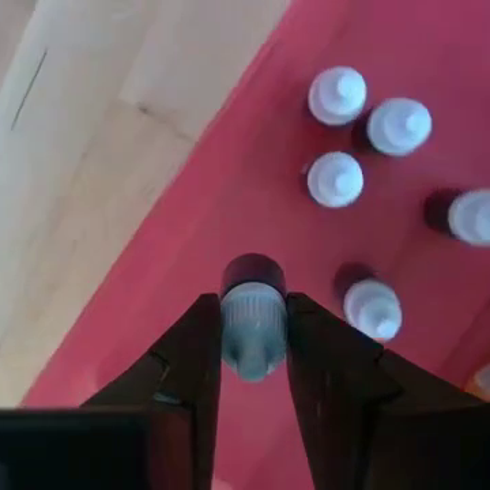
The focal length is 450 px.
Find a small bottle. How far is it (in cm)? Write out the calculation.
Pixel: (336, 93)
Edge pixels: (337, 67), (337, 124)
Size in the image = 124 - 67 = 57 px
True size ≈ 1.8 cm
Depth = focal length × true size / size in the image = 450 × 1.8 / 57 = 14.2 cm
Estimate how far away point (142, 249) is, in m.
0.19
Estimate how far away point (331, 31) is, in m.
0.17
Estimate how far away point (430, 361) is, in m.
0.19
